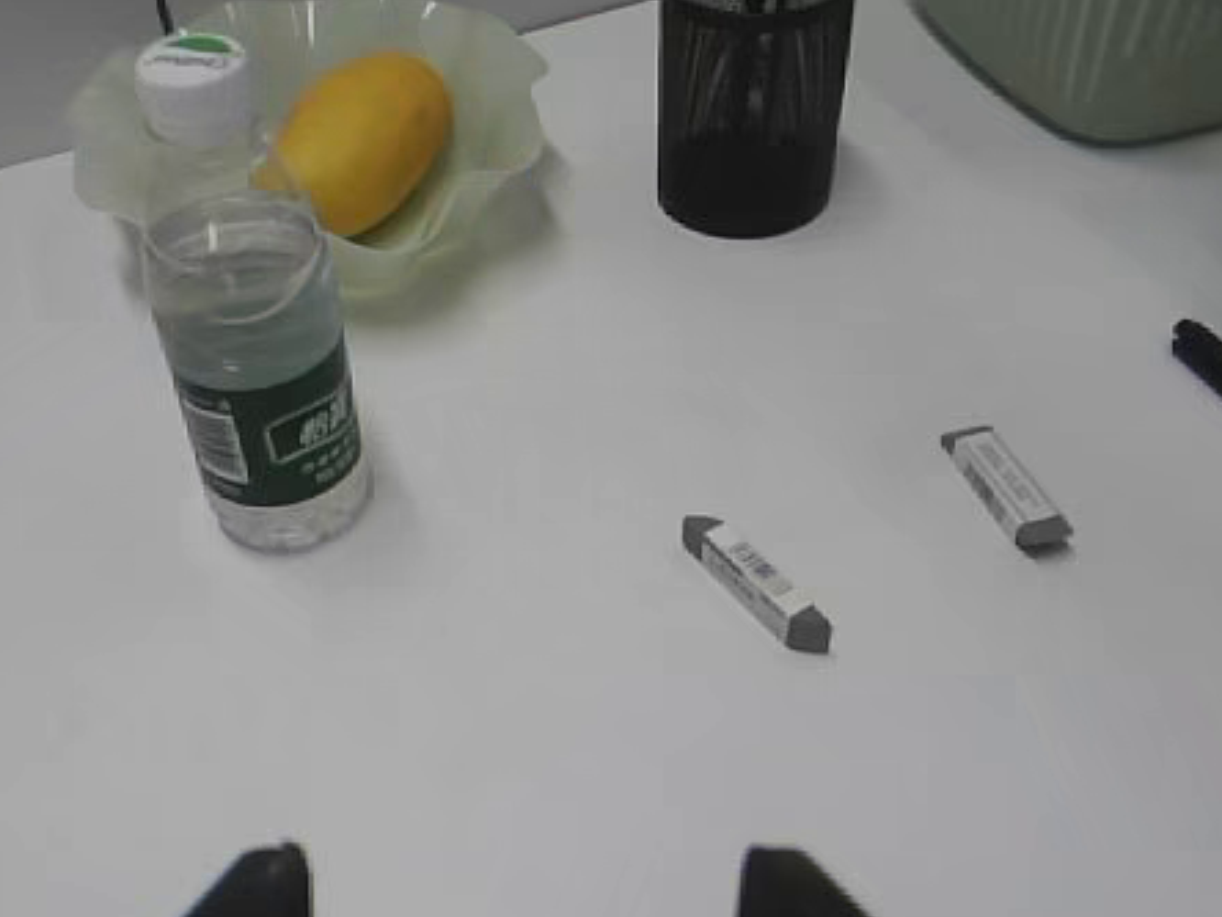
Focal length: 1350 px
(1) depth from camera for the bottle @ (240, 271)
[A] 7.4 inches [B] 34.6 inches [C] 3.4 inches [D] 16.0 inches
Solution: D
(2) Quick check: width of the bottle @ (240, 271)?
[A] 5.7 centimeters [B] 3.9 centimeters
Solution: A
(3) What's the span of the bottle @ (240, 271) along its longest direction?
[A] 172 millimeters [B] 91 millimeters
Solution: A
